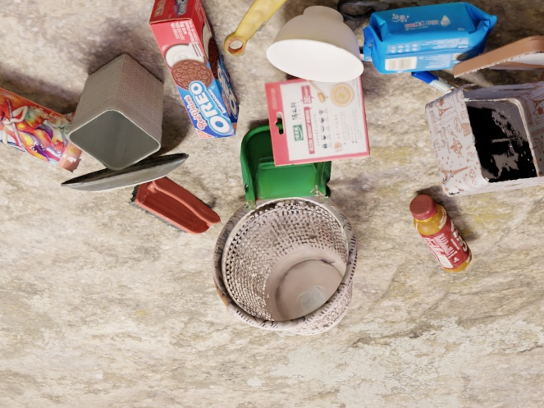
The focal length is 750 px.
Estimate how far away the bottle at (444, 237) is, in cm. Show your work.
Edge pixels: (416, 195), (462, 270)
Actual span: about 14.4 cm
Apparent span = sqrt((462 - 416)^2 + (270 - 195)^2) = 88 px
Distance from the camera = focal length * actual span / apparent span = 750 * 14.4 / 88 = 122.7 cm
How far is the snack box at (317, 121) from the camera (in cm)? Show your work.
Edge pixels: (269, 125), (365, 114)
Actual span: about 12.9 cm
Apparent span = sqrt((365 - 269)^2 + (125 - 114)^2) = 97 px
Distance from the camera = focal length * actual span / apparent span = 750 * 12.9 / 97 = 99.7 cm
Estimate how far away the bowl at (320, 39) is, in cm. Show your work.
Edge pixels: (266, 50), (359, 50)
Actual span: about 11.3 cm
Apparent span = 359 - 266 = 93 px
Distance from the camera = focal length * actual span / apparent span = 750 * 11.3 / 93 = 91.1 cm
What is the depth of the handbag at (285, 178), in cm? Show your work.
Edge pixels: (240, 165), (331, 165)
Actual span: about 12.8 cm
Apparent span = 331 - 240 = 91 px
Distance from the camera = focal length * actual span / apparent span = 750 * 12.8 / 91 = 105.5 cm
